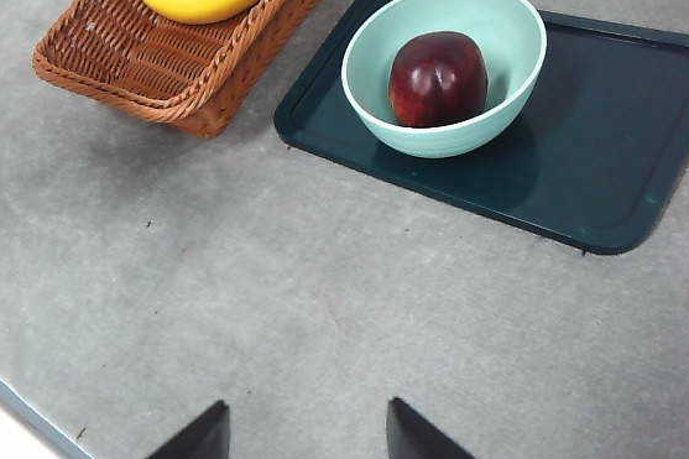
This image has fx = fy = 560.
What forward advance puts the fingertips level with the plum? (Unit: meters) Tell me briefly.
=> The plum: 0.248 meters.
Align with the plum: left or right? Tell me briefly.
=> I'm going with right.
